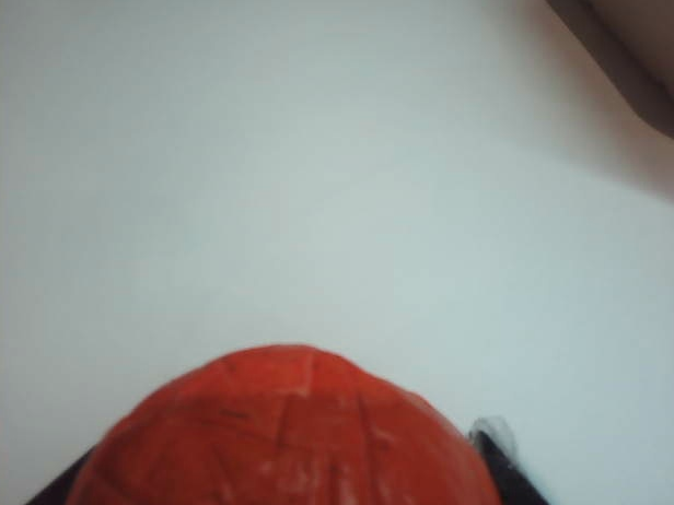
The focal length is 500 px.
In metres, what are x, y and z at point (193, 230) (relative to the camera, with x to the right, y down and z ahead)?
(-0.054, -0.008, 0.189)

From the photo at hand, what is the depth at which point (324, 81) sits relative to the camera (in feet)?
0.781

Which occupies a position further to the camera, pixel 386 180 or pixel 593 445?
pixel 386 180

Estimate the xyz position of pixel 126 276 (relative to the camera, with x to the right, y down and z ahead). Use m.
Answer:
(-0.075, 0.008, 0.179)

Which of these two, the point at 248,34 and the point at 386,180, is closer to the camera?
the point at 386,180

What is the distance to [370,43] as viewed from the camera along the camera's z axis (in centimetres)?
25.4

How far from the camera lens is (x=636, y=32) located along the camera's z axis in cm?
20.3

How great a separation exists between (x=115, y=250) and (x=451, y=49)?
0.177 m

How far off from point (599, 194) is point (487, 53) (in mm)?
99

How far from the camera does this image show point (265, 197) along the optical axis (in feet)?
0.638

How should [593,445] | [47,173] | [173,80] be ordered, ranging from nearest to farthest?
[593,445] → [47,173] → [173,80]

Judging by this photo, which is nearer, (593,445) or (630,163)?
(593,445)

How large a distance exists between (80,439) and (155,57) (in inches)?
8.21

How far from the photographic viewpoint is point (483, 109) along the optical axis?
0.209 metres

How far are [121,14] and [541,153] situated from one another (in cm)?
26.9

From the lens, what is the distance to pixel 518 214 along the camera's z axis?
0.561 ft

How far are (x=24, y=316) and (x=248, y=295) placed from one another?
79 mm

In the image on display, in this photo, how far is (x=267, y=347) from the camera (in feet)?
0.502

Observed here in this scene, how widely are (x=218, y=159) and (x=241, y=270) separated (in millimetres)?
63

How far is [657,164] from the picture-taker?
176 mm

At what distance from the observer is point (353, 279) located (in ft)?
0.538

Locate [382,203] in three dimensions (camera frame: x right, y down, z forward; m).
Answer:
(0.017, -0.018, 0.183)

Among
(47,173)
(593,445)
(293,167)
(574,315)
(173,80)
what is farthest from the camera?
(173,80)
